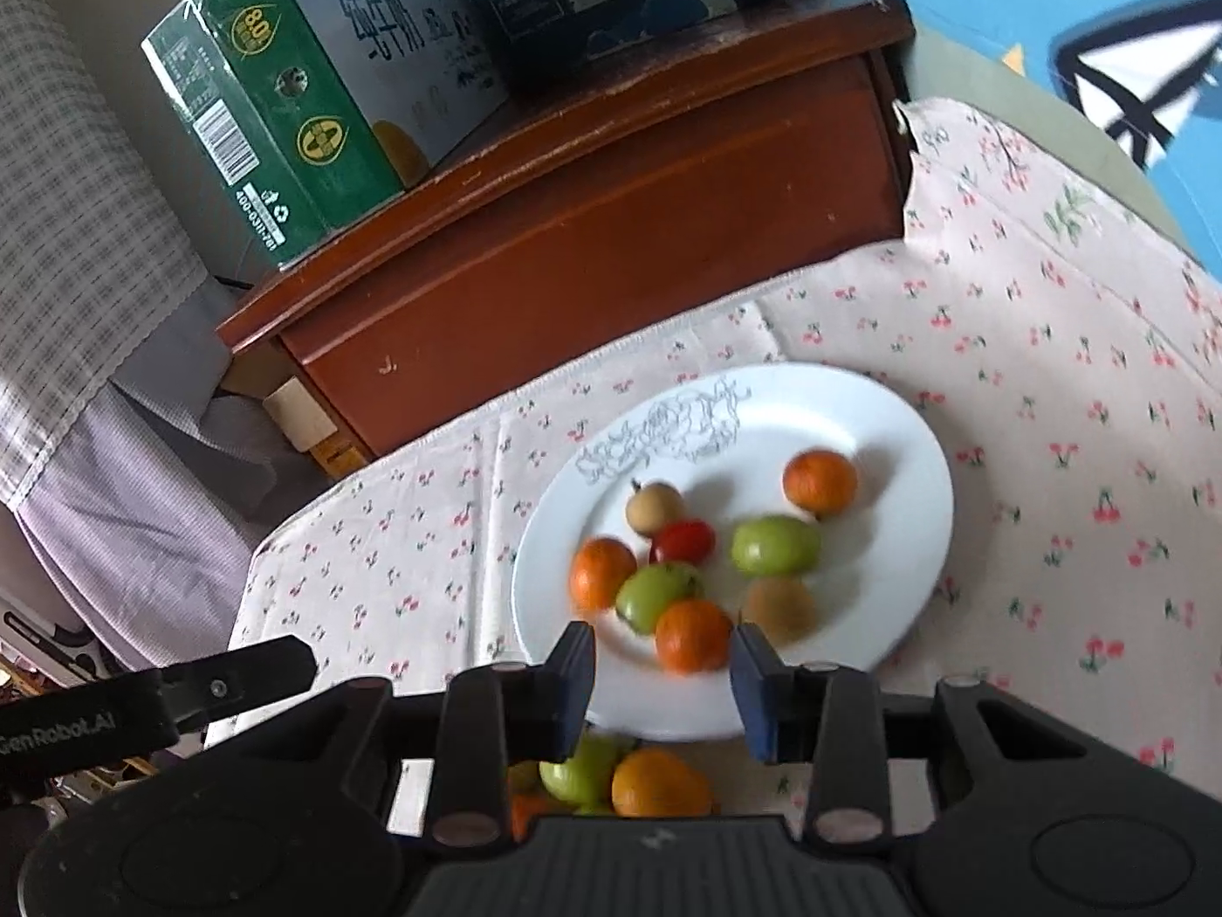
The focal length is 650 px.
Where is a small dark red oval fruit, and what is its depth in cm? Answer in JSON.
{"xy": [687, 542], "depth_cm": 27.4}
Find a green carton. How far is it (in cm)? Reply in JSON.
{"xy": [327, 65], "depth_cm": 27.0}
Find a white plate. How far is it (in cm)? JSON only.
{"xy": [720, 436], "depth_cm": 33.4}
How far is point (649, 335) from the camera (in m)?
0.425
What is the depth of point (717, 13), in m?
0.433
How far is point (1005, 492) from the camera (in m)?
0.246
